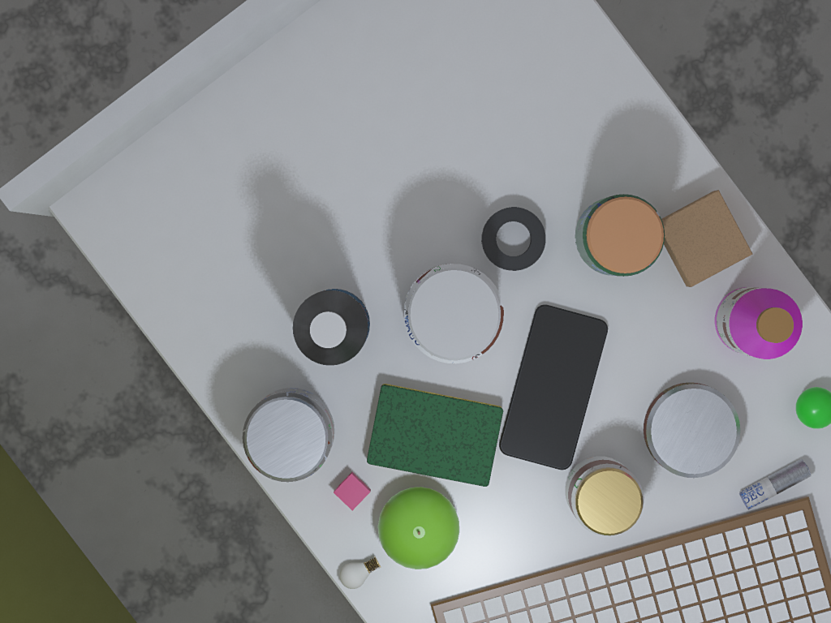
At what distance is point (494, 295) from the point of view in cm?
206.3

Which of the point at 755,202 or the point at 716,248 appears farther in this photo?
the point at 755,202

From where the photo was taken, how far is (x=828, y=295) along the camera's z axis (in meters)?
2.914

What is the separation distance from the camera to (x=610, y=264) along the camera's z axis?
6.812ft

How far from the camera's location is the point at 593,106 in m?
2.193

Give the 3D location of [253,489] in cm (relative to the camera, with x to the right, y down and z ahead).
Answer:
(-19.6, 21.6, 291.5)

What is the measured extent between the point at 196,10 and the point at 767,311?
43.25 inches

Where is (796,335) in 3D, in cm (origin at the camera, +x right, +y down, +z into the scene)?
(32.8, 2.1, 207.4)

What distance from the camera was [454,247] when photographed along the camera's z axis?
2.195 m

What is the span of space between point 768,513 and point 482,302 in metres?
0.349

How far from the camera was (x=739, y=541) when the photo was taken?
85.99 inches

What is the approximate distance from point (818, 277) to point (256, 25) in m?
1.090

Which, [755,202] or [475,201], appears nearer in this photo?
[475,201]

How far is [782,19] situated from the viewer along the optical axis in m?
2.906

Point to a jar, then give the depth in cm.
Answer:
[454, 313], 206.3 cm

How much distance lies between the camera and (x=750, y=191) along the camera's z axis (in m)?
2.911

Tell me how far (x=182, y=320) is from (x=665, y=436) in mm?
451
